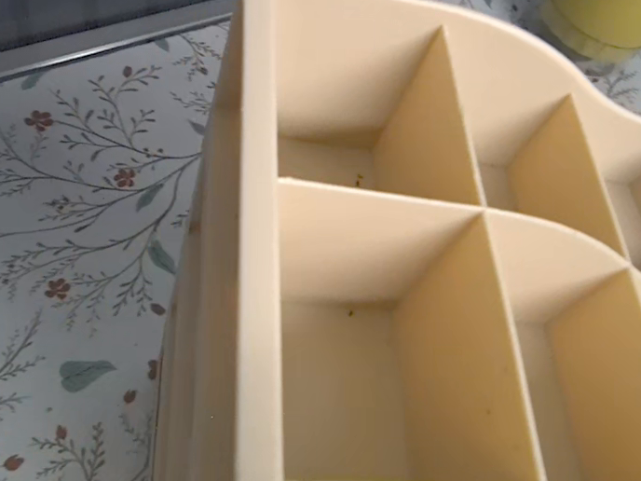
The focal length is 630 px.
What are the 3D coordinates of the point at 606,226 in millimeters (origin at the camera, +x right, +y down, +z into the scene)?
(82, -5, 194)

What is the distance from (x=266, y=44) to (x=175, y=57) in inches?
14.97

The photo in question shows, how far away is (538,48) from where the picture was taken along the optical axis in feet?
0.63

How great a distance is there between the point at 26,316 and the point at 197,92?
20.5 centimetres

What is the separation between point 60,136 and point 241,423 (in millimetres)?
389

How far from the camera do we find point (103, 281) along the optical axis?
394 millimetres

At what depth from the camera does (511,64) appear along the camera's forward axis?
19.6 cm

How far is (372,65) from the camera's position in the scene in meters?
0.19

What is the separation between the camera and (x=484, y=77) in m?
0.20

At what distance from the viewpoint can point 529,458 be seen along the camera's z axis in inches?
5.49

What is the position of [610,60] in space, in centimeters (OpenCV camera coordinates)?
(26.6, -15.9, 60.4)

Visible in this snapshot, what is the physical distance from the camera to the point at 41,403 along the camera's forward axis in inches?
13.84

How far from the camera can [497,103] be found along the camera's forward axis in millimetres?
207

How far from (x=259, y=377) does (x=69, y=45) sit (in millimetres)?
455

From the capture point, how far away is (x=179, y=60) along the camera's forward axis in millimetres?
491

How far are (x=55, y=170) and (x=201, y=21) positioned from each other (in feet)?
0.60

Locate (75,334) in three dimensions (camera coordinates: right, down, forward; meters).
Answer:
(-0.151, 0.053, 0.374)

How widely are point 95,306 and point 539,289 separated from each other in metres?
0.28
